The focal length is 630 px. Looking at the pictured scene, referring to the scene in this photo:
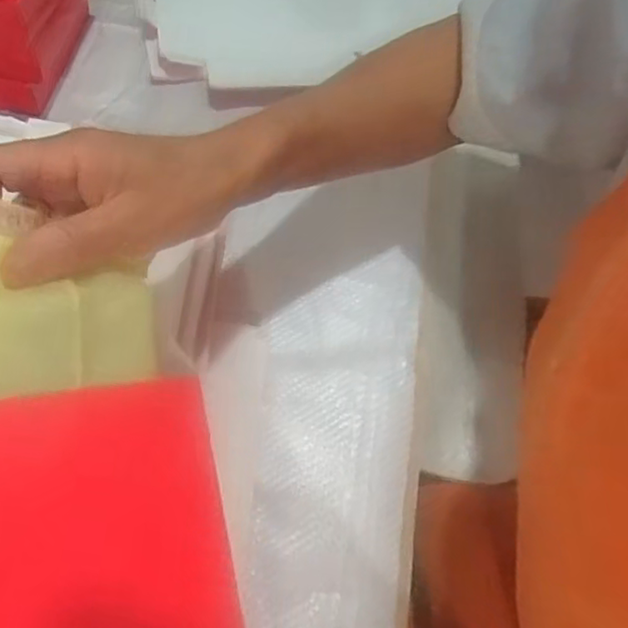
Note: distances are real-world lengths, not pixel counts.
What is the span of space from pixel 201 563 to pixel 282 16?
2.104ft

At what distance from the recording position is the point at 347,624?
14.46 inches

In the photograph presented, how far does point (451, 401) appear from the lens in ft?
1.43

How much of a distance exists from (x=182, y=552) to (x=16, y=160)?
0.524 feet

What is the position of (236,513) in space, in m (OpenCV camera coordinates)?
(-0.046, 0.101, 0.372)

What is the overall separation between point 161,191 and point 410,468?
23.0cm

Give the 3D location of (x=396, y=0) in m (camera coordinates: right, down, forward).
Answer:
(0.099, -0.370, 0.726)

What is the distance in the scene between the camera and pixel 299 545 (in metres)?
0.38

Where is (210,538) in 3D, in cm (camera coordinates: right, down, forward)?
(-4.3, 8.2, 26.7)

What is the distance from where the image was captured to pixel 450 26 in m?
0.36

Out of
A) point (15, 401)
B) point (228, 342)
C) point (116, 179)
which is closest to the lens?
point (15, 401)

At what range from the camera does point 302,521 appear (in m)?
0.38

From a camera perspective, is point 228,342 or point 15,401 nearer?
point 15,401

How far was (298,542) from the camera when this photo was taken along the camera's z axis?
37.5 cm

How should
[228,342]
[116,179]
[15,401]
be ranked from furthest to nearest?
[228,342] → [116,179] → [15,401]

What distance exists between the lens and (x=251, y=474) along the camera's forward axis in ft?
1.25

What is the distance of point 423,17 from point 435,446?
54.6cm

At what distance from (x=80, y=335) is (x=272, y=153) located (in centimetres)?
11.6

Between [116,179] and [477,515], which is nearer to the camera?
[116,179]

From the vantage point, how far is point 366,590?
0.38 m

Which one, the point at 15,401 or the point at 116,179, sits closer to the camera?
the point at 15,401

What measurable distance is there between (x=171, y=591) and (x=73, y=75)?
401mm

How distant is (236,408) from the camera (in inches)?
15.29
